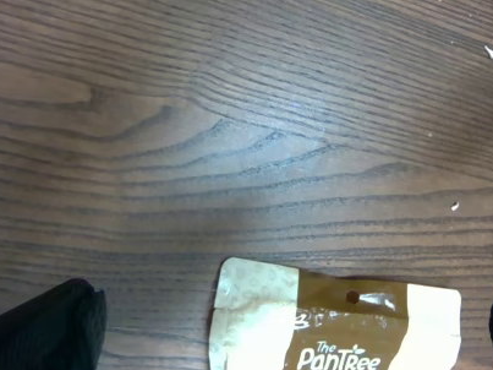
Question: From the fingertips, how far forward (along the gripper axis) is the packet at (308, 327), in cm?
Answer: approximately 8.5 cm

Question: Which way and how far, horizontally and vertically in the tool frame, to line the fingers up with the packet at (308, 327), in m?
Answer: right 0.012 m, down 0.104 m

